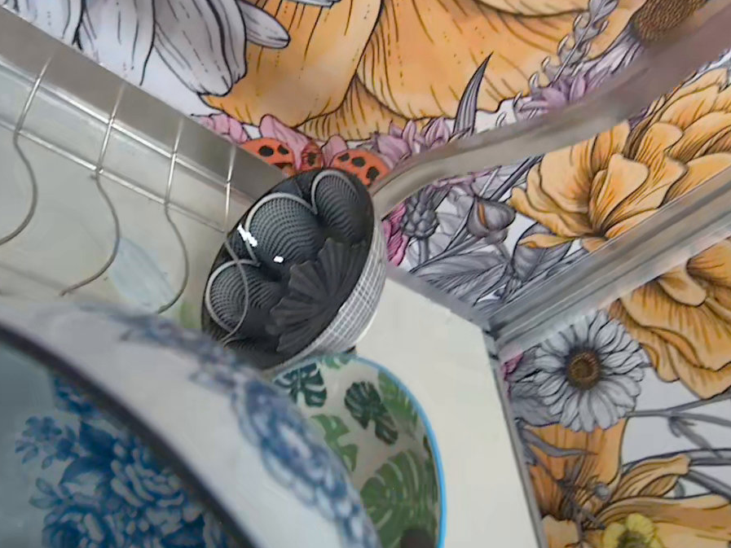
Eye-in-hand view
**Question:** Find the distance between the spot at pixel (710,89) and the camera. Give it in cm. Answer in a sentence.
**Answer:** The distance from the camera to the spot at pixel (710,89) is 44.1 cm.

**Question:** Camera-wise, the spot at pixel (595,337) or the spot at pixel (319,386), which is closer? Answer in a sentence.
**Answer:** Checking the spot at pixel (595,337) against the spot at pixel (319,386), the one with less depth is the spot at pixel (319,386).

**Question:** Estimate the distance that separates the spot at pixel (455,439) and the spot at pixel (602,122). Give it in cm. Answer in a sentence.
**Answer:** distance from the spot at pixel (455,439) to the spot at pixel (602,122) is roughly 29.1 cm

